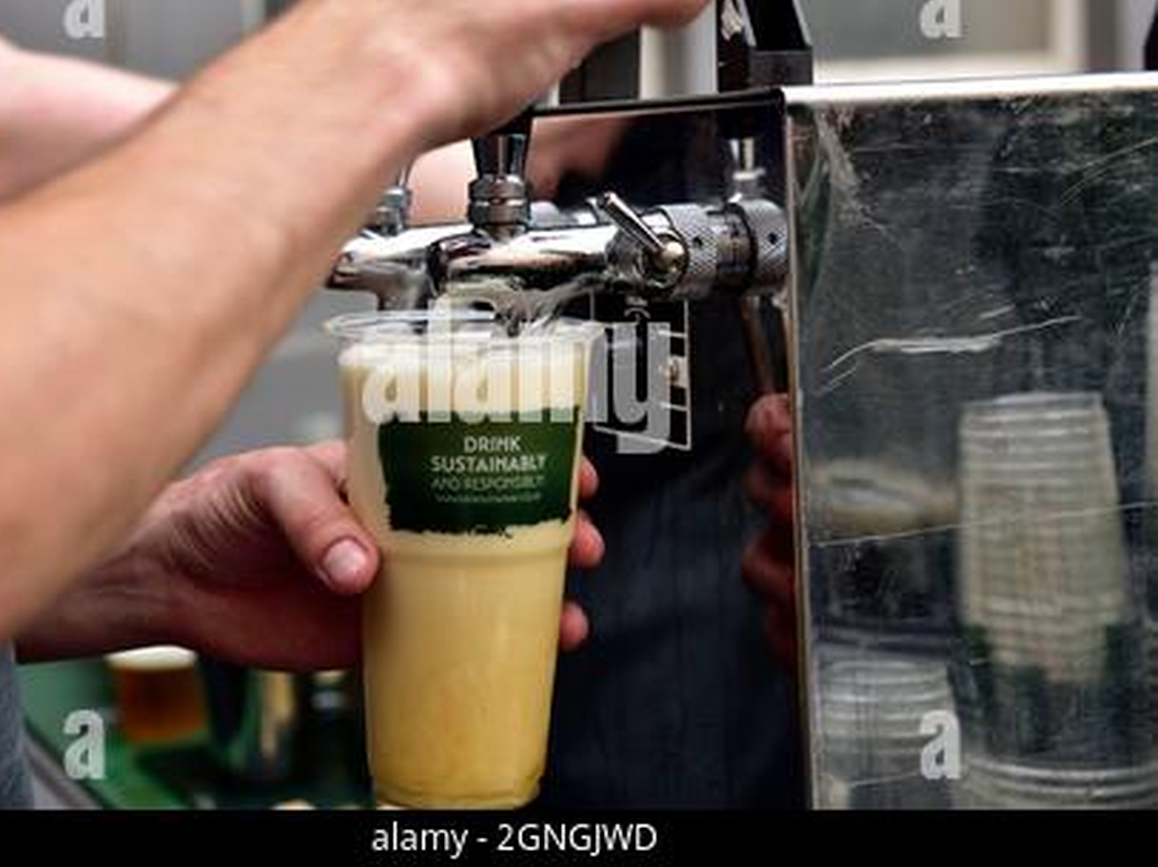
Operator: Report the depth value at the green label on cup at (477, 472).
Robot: Approx. 853 mm
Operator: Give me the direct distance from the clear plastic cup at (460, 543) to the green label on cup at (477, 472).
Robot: Approx. 27 mm
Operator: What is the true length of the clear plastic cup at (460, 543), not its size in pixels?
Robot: Approx. 160 mm
